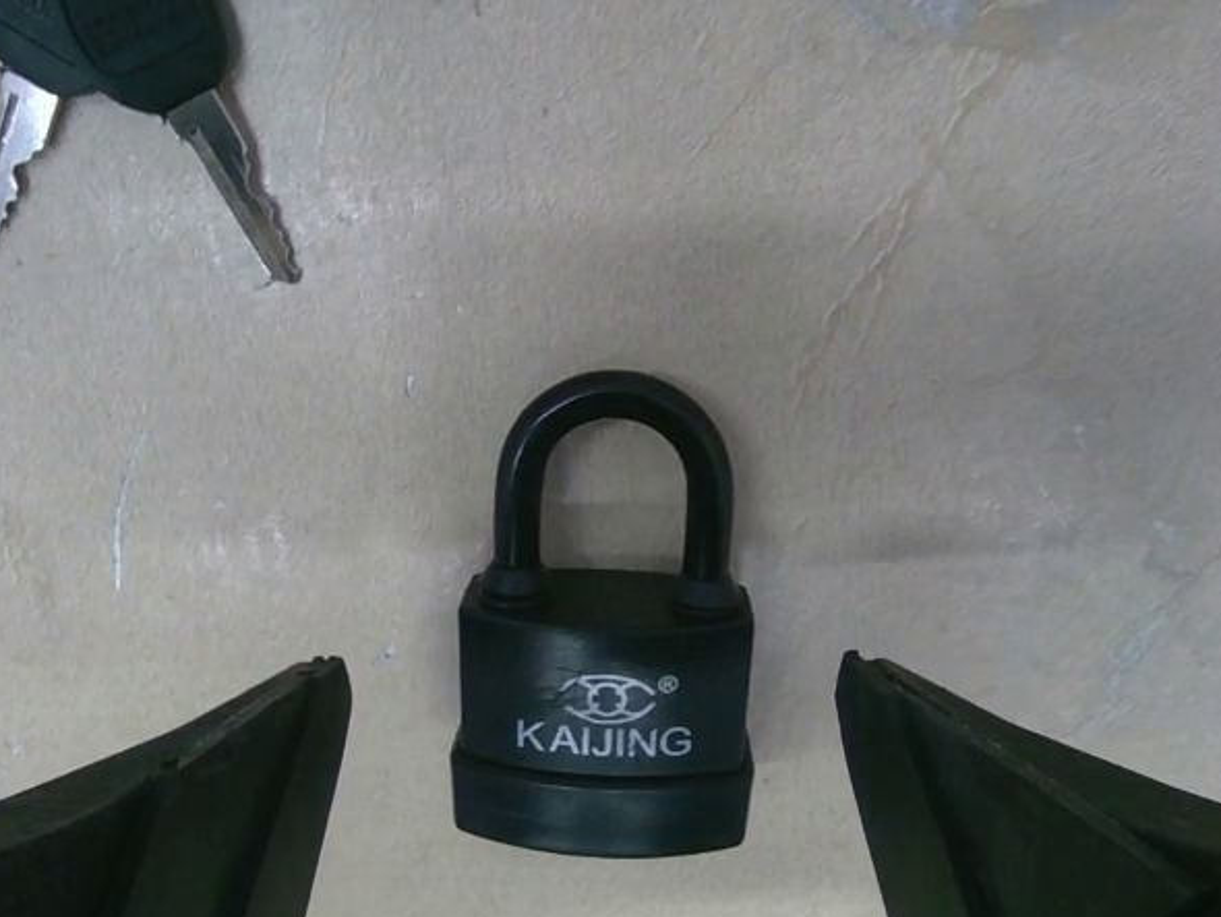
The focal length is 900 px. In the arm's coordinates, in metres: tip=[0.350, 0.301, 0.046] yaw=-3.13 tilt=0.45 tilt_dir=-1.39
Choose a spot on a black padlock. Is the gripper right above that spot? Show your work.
Black padlock: pixel (603, 704)
Spot straight below the gripper: (596, 695)
Offset right in the picture ≈ 0.001 m
Offset up in the picture ≈ -0.001 m
Picture right, in the arm's axes = (cos(yaw), sin(yaw)) = (cos(-3.13), sin(-3.13)) = (-1.000, -0.012)
Picture up, in the arm's axes = (-sin(yaw), cos(yaw)) = (0.012, -1.000)
Move = offset right * picture right + offset up * picture up = 0.001 * (-1.000, -0.012) + (-0.001) * (0.012, -1.000) = (-0.001, 0.001) m
Goal = tip + move = (0.350, 0.301) + (-0.001, 0.001) = (0.349, 0.302) m
Length of the move = sqrt((-0.001)^2 + 0.001^2) = 0.001 m
Lined up (within 0.02 m)? 0.001 < 0.02, so yes
